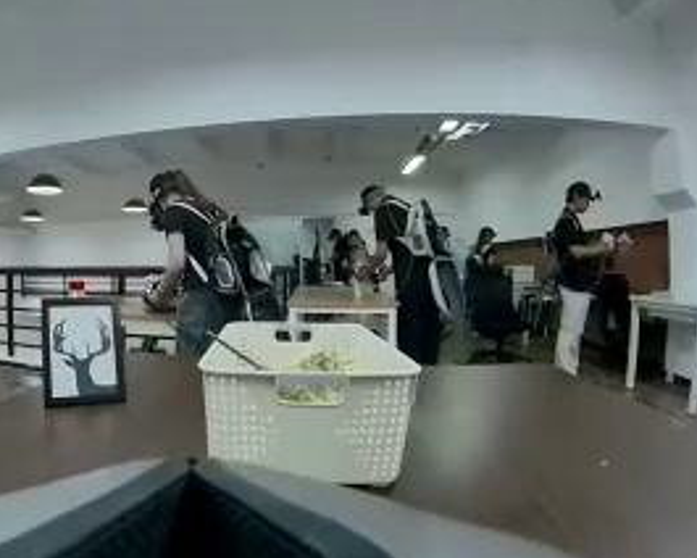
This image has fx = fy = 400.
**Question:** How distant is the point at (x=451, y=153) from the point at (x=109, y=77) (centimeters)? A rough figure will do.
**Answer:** 452

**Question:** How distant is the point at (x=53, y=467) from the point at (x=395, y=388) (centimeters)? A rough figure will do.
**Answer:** 43

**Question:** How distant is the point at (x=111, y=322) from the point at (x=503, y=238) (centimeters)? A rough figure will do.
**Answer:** 561

